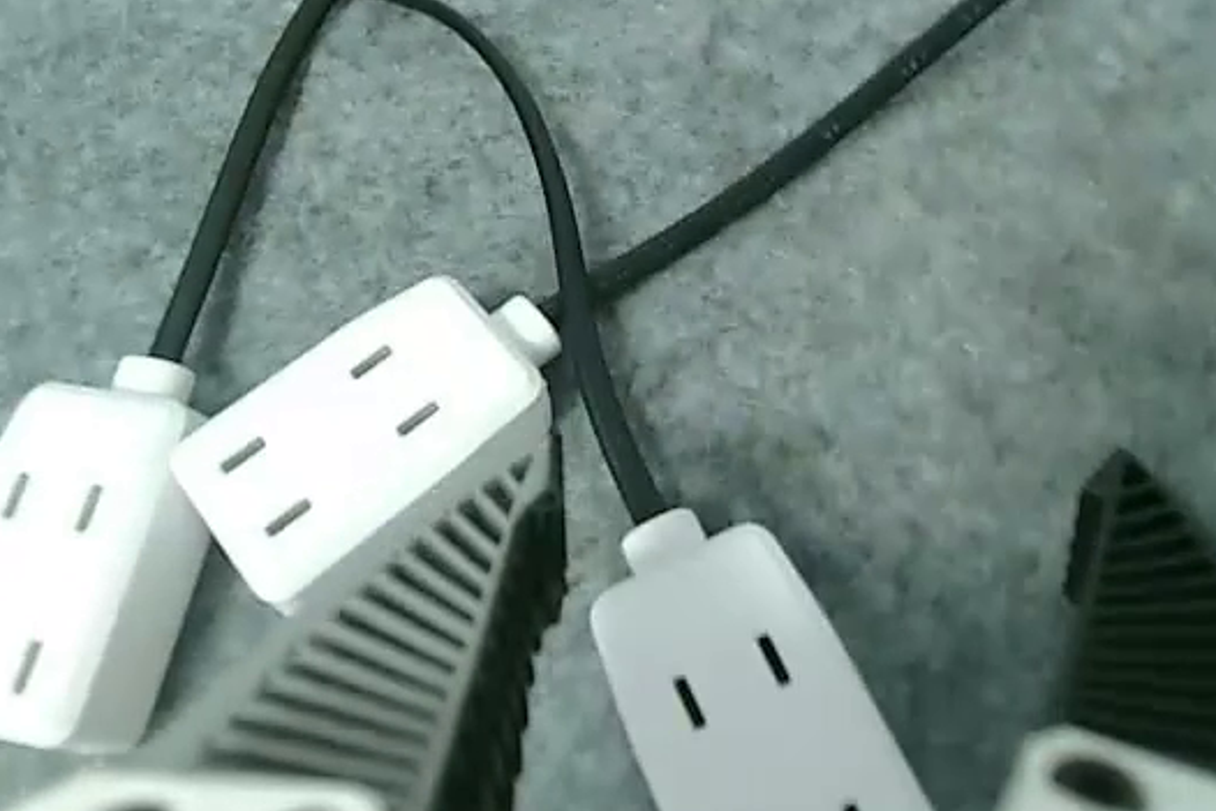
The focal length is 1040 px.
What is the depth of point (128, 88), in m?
0.203
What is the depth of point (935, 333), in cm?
17.1
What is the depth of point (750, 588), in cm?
13.9
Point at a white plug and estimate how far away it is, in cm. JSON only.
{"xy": [412, 403], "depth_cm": 15.2}
